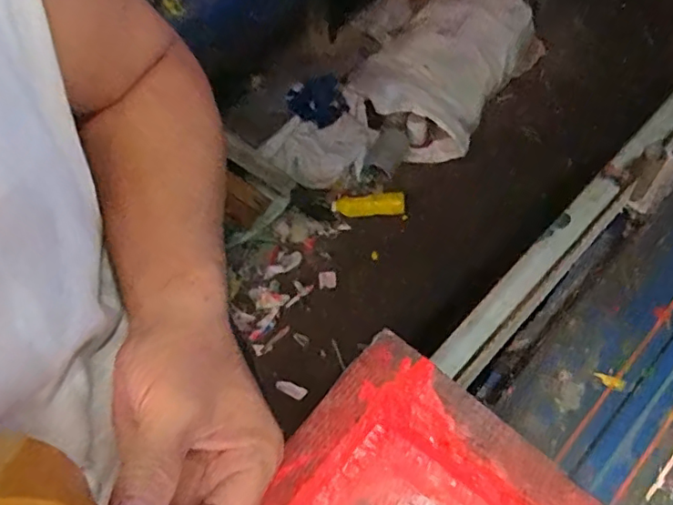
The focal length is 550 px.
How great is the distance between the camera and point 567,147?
1.717 m

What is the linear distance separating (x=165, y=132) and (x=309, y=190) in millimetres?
1214

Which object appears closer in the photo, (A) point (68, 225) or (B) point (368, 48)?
(A) point (68, 225)

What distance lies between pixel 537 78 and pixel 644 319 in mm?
1508

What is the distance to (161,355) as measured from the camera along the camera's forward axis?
0.931 feet

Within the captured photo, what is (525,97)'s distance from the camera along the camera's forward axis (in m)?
1.757

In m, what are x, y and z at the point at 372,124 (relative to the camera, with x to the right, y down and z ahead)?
(0.110, -0.382, 1.658)

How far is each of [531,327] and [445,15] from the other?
138.5 cm

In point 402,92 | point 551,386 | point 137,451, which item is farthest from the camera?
point 402,92

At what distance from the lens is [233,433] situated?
285mm

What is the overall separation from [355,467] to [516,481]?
0.107 m

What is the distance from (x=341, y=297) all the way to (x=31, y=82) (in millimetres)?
1266

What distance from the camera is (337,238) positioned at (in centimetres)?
157.3

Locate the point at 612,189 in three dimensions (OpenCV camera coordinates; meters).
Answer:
(0.269, -0.062, 0.515)

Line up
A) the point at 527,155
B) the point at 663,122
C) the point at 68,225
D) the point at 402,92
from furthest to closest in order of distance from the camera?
the point at 527,155
the point at 402,92
the point at 663,122
the point at 68,225

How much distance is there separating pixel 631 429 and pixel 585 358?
0.064 m

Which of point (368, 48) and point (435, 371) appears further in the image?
point (368, 48)

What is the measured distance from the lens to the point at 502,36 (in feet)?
5.453

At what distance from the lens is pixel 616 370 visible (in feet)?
1.364

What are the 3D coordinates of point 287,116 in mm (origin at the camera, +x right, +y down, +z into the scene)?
(-134, -382, 1597)

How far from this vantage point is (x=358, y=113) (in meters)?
1.649

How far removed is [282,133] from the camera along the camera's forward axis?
5.189ft

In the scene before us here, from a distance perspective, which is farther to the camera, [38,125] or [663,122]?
[663,122]
